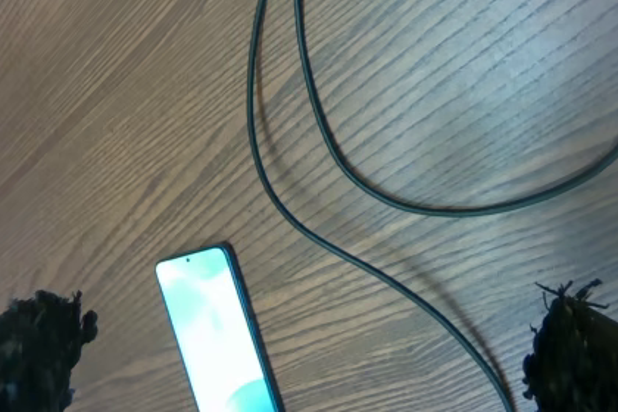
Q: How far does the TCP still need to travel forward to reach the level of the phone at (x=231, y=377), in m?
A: 0.179 m
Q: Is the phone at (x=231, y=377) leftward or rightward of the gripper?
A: Left
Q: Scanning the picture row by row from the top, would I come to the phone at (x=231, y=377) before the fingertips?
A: No
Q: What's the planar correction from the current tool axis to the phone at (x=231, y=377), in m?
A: Left 0.062 m, then down 0.235 m
